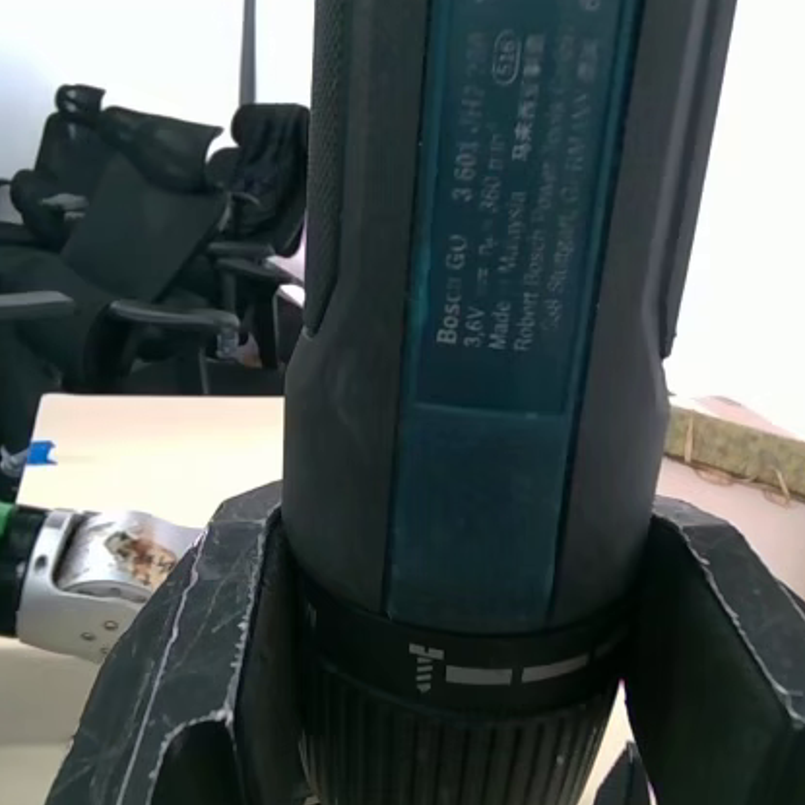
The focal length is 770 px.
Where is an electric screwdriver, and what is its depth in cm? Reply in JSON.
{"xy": [509, 132], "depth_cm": 5.8}
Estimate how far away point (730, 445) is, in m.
0.71
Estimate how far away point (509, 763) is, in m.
0.08
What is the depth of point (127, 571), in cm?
30.7
